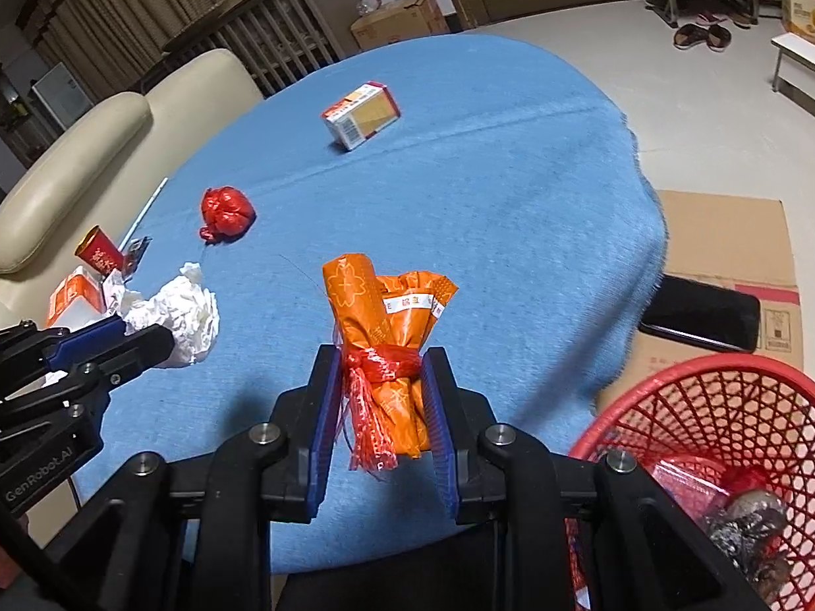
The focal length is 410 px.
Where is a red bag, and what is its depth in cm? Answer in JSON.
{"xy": [229, 215], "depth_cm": 45.5}
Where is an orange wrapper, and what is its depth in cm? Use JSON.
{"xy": [387, 316], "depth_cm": 13.0}
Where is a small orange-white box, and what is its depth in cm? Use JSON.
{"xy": [361, 113], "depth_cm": 46.8}
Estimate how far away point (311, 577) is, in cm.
19.4
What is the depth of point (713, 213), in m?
0.374
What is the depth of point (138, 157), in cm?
79.7
